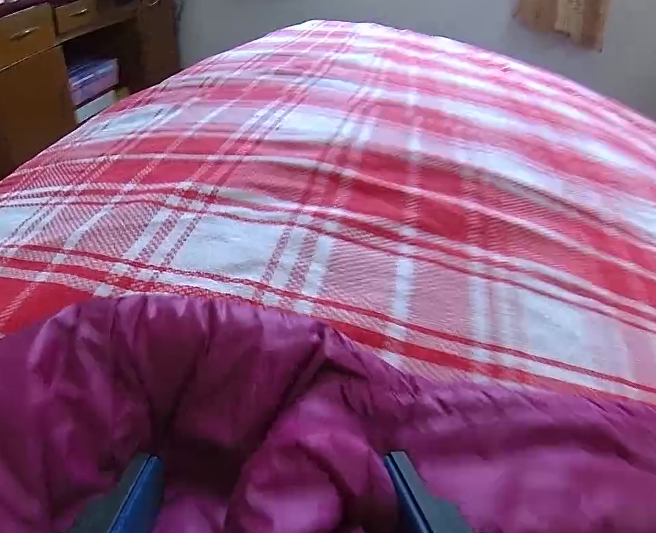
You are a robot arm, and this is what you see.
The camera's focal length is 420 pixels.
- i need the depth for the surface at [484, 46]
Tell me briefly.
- The distance between the lens and the surface at [484, 46] is 1585 mm.
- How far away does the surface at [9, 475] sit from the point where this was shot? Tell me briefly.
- The surface at [9, 475] has a depth from the camera of 80 mm.
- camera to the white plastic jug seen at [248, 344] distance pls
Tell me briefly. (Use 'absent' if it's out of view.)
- absent
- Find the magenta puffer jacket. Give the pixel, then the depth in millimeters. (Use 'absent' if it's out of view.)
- [71, 399], 98 mm
